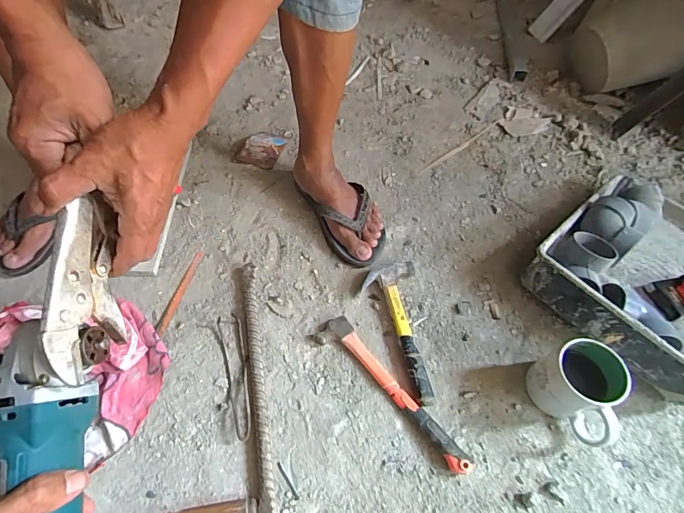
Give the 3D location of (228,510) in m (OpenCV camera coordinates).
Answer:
(-0.135, 0.299, 0.452)

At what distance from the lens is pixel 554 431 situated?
0.550m

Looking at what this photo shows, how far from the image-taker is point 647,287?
25.58 inches

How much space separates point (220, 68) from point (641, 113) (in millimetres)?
960

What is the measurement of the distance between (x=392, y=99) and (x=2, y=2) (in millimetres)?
795

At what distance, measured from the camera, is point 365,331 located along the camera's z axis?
61.0 cm

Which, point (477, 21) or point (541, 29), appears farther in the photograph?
point (477, 21)

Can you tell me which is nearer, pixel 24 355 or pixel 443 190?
pixel 24 355

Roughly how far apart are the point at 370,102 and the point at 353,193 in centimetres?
34.9

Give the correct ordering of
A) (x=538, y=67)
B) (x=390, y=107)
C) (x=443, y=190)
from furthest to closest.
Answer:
(x=538, y=67), (x=390, y=107), (x=443, y=190)

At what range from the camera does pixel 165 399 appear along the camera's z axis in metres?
0.521

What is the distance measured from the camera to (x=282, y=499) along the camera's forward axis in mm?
481

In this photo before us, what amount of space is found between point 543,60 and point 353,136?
2.019 ft

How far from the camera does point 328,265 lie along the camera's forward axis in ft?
2.190

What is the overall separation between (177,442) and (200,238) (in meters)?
0.328

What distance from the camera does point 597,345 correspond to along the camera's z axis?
1.698 ft

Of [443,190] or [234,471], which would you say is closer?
[234,471]

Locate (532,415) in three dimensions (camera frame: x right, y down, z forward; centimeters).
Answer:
(25.8, 21.9, 55.9)

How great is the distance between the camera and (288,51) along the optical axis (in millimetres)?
515

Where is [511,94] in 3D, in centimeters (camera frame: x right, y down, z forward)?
(39.5, -38.0, 96.3)

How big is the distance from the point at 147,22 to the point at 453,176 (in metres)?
0.932

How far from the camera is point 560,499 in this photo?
1.647 feet

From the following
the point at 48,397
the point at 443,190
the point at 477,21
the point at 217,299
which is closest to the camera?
the point at 48,397
